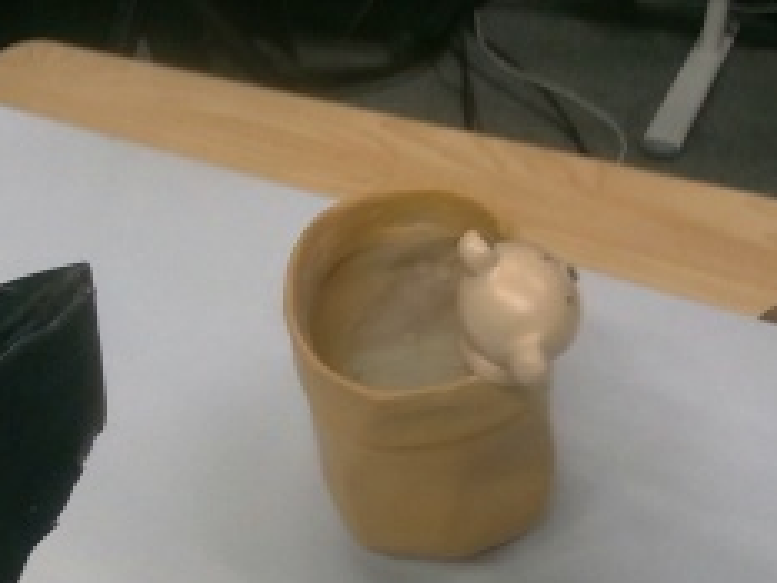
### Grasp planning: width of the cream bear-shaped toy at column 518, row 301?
2.6 cm

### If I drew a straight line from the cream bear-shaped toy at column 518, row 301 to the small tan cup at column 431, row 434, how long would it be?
4.1 cm

